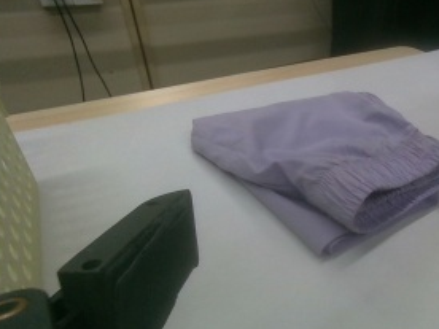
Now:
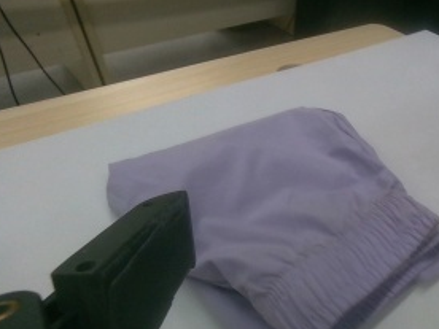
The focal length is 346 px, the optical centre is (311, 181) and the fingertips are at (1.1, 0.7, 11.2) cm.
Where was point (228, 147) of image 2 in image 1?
[284, 110]
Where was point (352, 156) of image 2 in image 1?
[383, 118]
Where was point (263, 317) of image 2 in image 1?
[314, 204]
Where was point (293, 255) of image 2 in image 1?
[338, 161]
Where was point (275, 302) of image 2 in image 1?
[325, 186]
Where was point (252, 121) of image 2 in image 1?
[301, 98]
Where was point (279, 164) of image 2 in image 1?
[324, 122]
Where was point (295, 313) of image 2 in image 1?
[340, 190]
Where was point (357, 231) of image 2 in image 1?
[387, 156]
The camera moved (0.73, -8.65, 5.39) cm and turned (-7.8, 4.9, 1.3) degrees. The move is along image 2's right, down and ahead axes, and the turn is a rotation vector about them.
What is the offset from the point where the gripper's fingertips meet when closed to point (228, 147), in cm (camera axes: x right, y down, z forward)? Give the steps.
Match in image 1: (284, 110)
Lens distortion: small
With the camera's turn undone = (284, 110) rotated by (7.8, -4.9, -1.3) degrees = (250, 59)
Shift in y = 59 - 147 = -88 px
Pixels from centre = 59 - 181 = -122 px
Depth = (focal length · move down - pixels from centre · move ahead) / shift = (346 · (-8.65) - (-122) · 5.39) / (-88) = (-2992.9 - (-657.58)) / (-88) = -2335.32 / (-88) = 26.5 cm
Right of the camera = (x - centre x) · depth / focal length = (228 - 311) · 26.5 / 346 = -6.4 cm
Down from the camera = (y - centre y) · depth / focal length = (147 - 181) · 26.5 / 346 = -2.6 cm
From the fingertips = (right, down, depth) - fingertips = (-6.4, -2.6, 26.5) - (1.1, 0.7, 11.2) = (-7.5, -3.3, 15.3) cm
Would closing now pinch that exact spot? no
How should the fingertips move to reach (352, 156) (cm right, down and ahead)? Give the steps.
Match in image 1: (383, 118)
Lens distortion: small
With the camera's turn undone = (383, 118) rotated by (7.8, -4.9, -1.3) degrees = (353, 68)
Shift in y = 68 - 156 = -88 px
Pixels from centre = 68 - 181 = -113 px
Depth = (focal length · move down - pixels from centre · move ahead) / shift = (346 · (-8.65) - (-113) · 5.39) / (-88) = (-2992.9 - (-609.07)) / (-88) = -2383.83 / (-88) = 27.1 cm
Right of the camera = (x - centre x) · depth / focal length = (352 - 311) · 27.1 / 346 = 3.2 cm
Down from the camera = (y - centre y) · depth / focal length = (156 - 181) · 27.1 / 346 = -2.0 cm
From the fingertips = (right, down, depth) - fingertips = (3.2, -2.0, 27.1) - (1.1, 0.7, 11.2) = (2.1, -2.7, 15.9) cm
Would closing now pinch that exact spot? no
